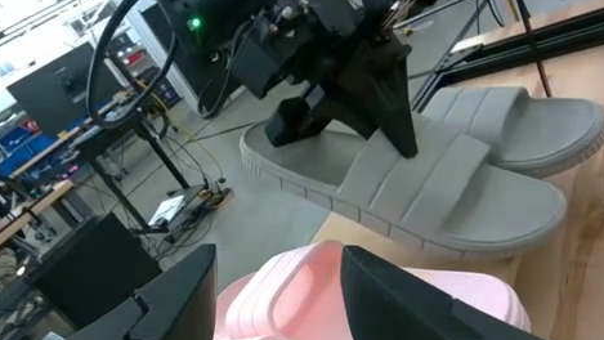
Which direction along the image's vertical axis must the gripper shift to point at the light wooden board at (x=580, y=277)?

down

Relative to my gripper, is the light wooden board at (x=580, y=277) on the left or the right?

right

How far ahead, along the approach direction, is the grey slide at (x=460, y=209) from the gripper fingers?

roughly 17.5cm

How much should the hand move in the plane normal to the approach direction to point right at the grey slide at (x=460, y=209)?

14.4cm to the right, 5.8cm down

